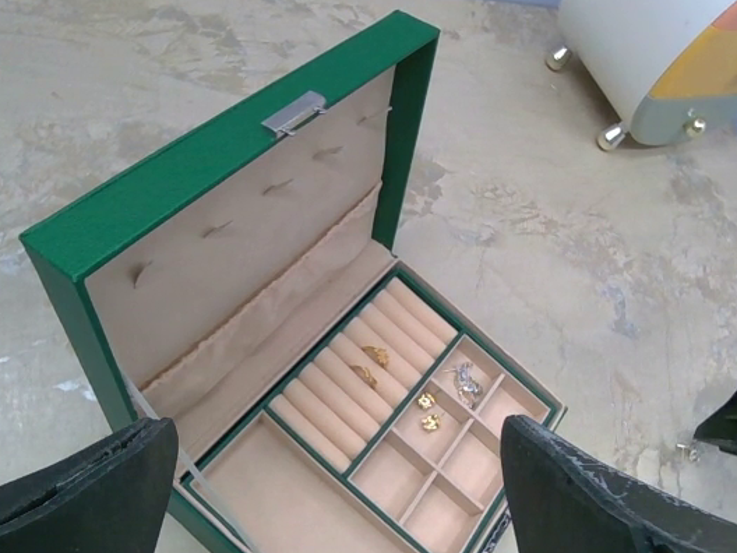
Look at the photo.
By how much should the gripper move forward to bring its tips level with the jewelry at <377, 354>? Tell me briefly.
17.8 cm more.
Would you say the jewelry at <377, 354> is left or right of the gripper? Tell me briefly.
Right, I think.
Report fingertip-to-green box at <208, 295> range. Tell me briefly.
Close to 16.9 cm.
